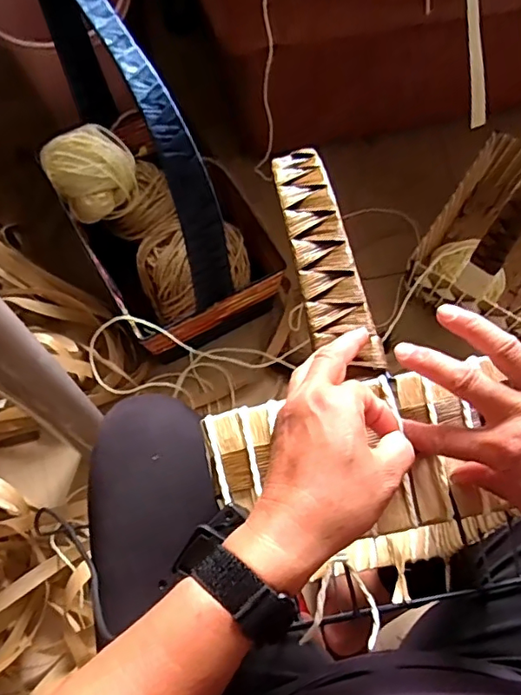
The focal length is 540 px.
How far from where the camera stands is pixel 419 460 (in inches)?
13.64

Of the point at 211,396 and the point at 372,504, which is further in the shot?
the point at 211,396

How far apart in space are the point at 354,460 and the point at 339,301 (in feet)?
0.517

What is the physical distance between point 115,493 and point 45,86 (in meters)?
0.945

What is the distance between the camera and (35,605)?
770mm

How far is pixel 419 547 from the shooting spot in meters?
0.599

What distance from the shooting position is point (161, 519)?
1.491 ft

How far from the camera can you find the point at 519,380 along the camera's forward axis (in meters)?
0.302

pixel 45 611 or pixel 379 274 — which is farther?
pixel 379 274

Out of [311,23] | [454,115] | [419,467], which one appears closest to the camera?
[419,467]

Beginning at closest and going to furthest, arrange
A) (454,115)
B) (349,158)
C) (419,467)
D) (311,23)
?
1. (419,467)
2. (311,23)
3. (454,115)
4. (349,158)

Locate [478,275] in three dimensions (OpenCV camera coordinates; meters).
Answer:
(0.358, -0.110, 0.893)

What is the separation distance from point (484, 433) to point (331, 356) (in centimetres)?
10.0

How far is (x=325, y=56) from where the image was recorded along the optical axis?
116.6cm

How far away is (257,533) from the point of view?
0.259 meters

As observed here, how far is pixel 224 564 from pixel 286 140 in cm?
123.0

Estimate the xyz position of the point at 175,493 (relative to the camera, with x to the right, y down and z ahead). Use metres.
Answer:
(-0.074, 0.132, 0.469)

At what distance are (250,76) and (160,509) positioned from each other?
77.2 centimetres

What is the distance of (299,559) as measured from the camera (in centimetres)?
24.9

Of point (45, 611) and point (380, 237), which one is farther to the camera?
point (380, 237)

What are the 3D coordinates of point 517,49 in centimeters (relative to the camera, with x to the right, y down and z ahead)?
(55.3, -62.1, 123.9)

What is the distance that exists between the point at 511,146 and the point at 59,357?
0.901 meters

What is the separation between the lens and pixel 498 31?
1255 millimetres
